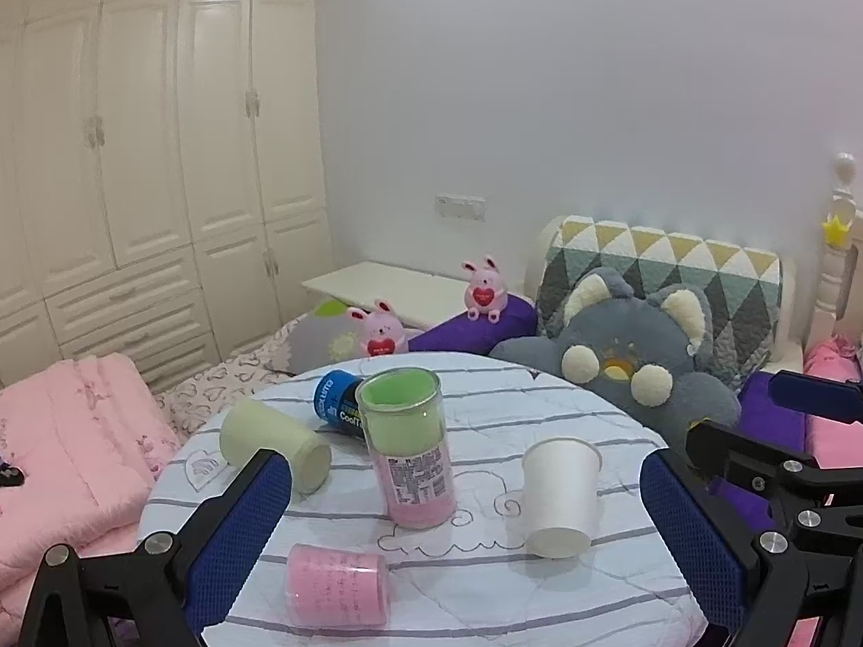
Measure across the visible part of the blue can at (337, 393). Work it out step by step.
True size ≈ 7.0 cm
Edges: (337, 370), (338, 431)
Size in the image = √((338 - 337)² + (431 - 370)²) = 61 px
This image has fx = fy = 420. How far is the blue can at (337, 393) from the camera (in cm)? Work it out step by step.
Depth = focal length · true size / size in the image = 420 · 7.0 / 61 = 48.2 cm
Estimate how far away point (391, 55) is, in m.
1.502
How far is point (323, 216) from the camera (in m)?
2.141
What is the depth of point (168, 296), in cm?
158.2
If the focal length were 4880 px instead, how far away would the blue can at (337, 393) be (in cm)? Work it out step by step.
Depth = focal length · true size / size in the image = 4880 · 7.0 / 61 = 560.0 cm
